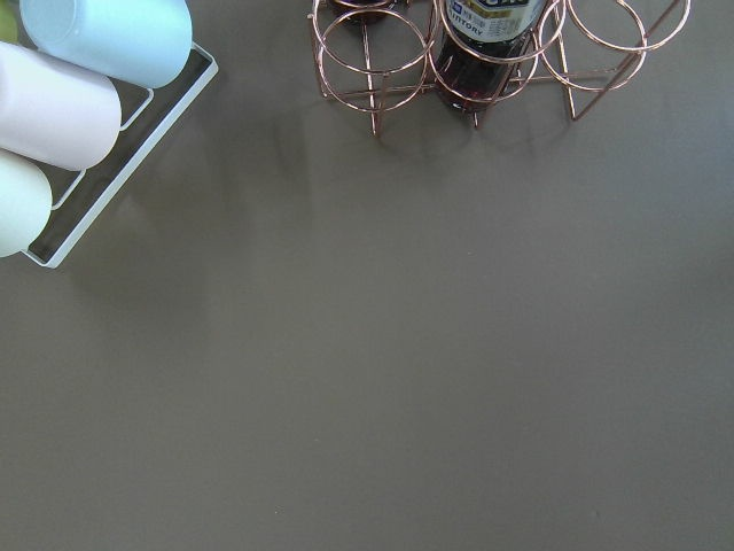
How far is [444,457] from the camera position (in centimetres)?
43.7

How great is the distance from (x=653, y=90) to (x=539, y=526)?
39.1 cm

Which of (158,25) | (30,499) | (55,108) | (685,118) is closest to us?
(55,108)

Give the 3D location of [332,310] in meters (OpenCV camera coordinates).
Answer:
(-0.030, 0.027, 0.450)

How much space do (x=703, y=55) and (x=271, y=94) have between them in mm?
394

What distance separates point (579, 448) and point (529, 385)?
0.214ft

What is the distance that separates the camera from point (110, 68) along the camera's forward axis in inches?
13.94

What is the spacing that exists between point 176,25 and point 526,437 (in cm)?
40.9

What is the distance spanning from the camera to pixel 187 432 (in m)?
0.44

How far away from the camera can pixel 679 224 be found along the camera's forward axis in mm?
464

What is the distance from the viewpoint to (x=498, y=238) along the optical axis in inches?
18.10

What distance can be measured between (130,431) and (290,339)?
0.15 m

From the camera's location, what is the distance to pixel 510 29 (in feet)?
1.18

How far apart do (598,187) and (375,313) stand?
22.4cm

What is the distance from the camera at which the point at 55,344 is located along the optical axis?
0.44 meters

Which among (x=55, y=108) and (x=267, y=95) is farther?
(x=267, y=95)

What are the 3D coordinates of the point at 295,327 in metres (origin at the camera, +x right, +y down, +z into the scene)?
(-0.061, 0.041, 0.448)

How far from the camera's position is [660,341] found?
1.480 ft

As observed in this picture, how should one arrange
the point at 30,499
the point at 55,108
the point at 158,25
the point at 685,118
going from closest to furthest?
the point at 55,108
the point at 158,25
the point at 30,499
the point at 685,118

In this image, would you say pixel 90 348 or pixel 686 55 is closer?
pixel 90 348

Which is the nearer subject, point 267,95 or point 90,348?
point 90,348

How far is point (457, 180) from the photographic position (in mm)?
465

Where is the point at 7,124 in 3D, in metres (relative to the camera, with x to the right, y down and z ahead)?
(-0.213, -0.091, 0.314)
